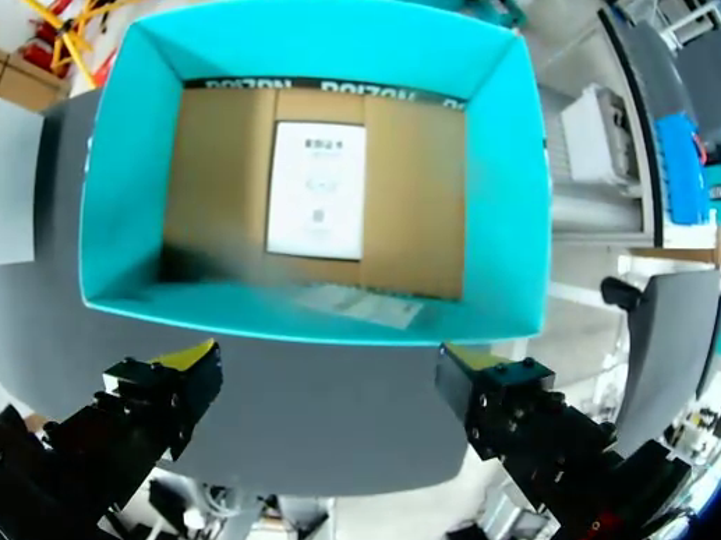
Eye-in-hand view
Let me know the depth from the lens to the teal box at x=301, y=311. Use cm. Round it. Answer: From the viewpoint of this photo, the teal box at x=301, y=311 is 25 centimetres away.
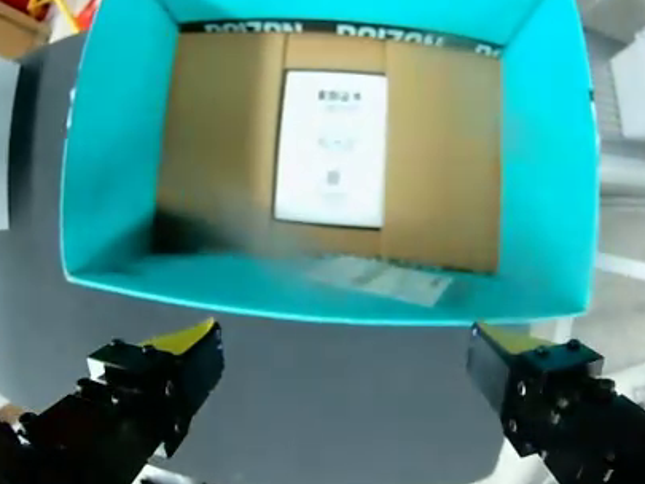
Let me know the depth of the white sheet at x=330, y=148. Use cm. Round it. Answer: From the viewpoint of this photo, the white sheet at x=330, y=148 is 34 centimetres away.
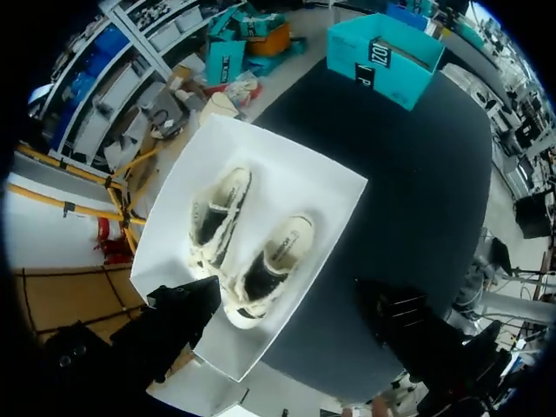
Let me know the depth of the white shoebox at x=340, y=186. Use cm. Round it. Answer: From the viewpoint of this photo, the white shoebox at x=340, y=186 is 30 centimetres away.
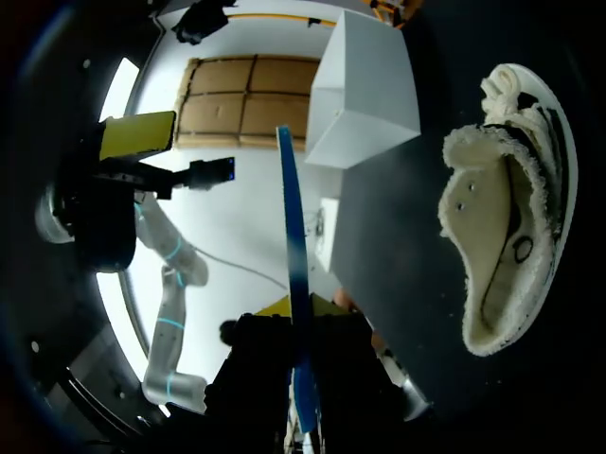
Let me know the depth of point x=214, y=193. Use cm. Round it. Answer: From the viewpoint of this photo, point x=214, y=193 is 142 centimetres away.
